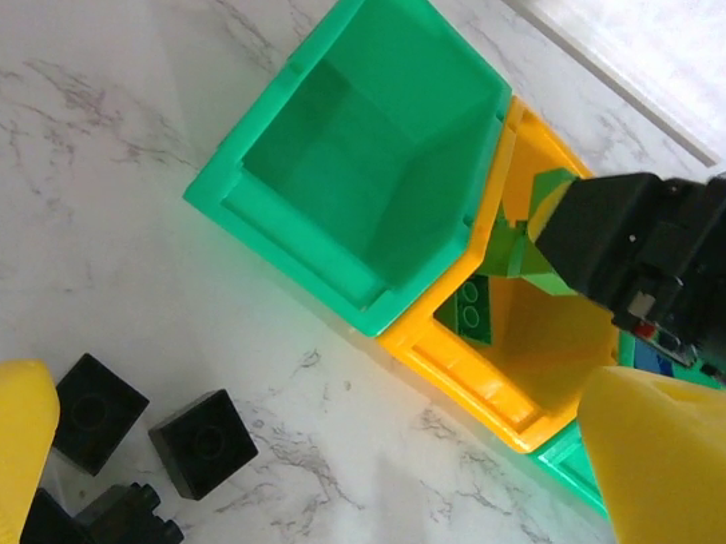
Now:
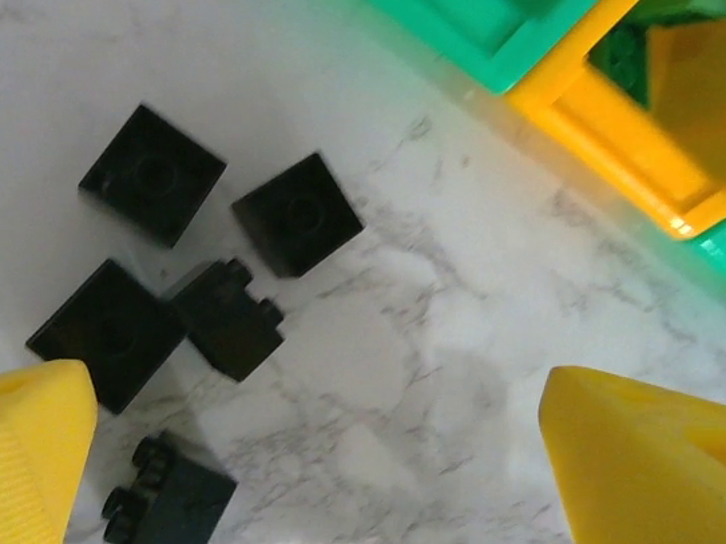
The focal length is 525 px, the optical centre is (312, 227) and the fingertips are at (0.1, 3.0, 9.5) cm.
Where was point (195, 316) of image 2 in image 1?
[105, 539]
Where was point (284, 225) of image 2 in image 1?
[191, 451]
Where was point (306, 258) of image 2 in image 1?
[208, 480]
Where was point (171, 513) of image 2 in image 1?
out of view
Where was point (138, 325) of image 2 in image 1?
out of view
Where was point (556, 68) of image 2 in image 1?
[411, 323]
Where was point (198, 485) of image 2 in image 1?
out of view
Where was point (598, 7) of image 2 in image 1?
[435, 286]
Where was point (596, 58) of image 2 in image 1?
[441, 315]
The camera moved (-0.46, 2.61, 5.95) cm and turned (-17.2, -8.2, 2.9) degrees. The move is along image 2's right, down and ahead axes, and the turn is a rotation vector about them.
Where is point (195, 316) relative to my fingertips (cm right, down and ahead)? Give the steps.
Match in image 1: (105, 539)
Lens distortion: small, but there's too little parallax to triangulate reliably
Estimated depth ≈ 14.7 cm
Right of the camera = (x − centre x) × depth / focal length = (195 − 312) × 14.7 / 525 = -3.3 cm
Down from the camera = (y − centre y) × depth / focal length = (316 − 227) × 14.7 / 525 = 2.5 cm
From the fingertips = (right, down, depth) − fingertips = (-3.3, 2.5, 14.7) − (0.1, 3.0, 9.5) = (-3.4, -0.5, 5.2) cm
Between the fingers? no
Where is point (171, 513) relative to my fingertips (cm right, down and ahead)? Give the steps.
Match in image 1: out of view, so can't triangulate
Estimated depth ≈ 13.9 cm
Right of the camera = (x − centre x) × depth / focal length = (171 − 312) × 13.9 / 525 = -3.7 cm
Down from the camera = (y − centre y) × depth / focal length = (513 − 227) × 13.9 / 525 = 7.6 cm
From the fingertips = (right, down, depth) − fingertips = (-3.7, 7.6, 13.9) − (0.1, 3.0, 9.5) = (-3.8, 4.6, 4.4) cm
Between the fingers? no
